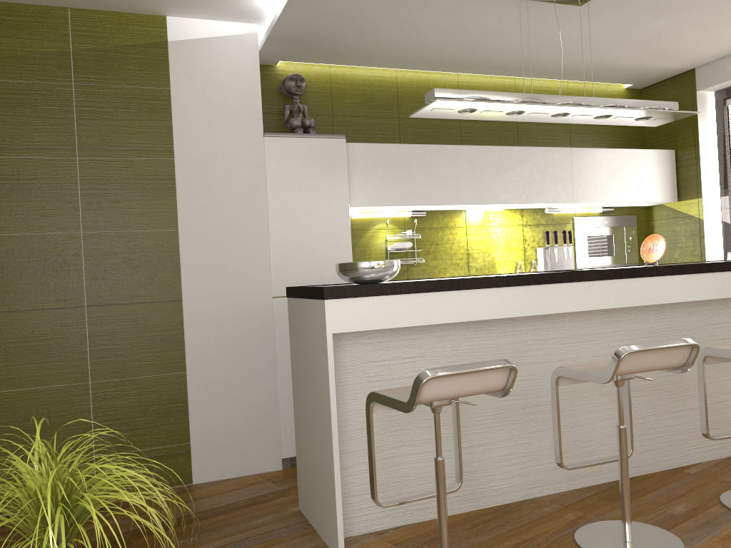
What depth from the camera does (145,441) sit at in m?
3.62

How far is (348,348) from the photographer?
113 inches

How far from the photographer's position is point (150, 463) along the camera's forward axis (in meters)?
3.63

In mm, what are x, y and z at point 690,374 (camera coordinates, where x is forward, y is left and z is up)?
(3581, -1839, -571)

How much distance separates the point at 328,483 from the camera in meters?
2.71

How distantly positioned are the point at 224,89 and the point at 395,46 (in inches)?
46.4

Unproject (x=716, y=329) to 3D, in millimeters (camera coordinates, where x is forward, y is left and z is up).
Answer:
(3658, -2028, -320)

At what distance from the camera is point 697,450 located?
11.8 ft

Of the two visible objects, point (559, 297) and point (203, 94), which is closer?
point (559, 297)

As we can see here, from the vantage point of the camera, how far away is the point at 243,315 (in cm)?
384

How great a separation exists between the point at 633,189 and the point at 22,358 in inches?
177

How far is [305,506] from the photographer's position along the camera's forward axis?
3.10 m

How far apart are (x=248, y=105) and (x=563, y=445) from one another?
2.66 m

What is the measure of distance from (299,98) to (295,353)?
6.95 feet

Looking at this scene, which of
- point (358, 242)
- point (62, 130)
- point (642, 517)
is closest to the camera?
point (642, 517)

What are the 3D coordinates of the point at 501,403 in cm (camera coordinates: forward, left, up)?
(314, -67, -64)

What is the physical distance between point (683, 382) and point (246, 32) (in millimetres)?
3286

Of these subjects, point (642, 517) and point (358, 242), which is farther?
point (358, 242)

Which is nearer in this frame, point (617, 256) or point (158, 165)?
point (158, 165)

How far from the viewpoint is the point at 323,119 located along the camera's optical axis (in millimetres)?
4529

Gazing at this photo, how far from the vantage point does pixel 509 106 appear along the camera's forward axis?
322 centimetres

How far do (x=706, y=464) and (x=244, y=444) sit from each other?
2657 millimetres

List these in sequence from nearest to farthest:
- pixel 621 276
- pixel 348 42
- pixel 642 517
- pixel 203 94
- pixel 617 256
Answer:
pixel 642 517 < pixel 621 276 < pixel 203 94 < pixel 348 42 < pixel 617 256
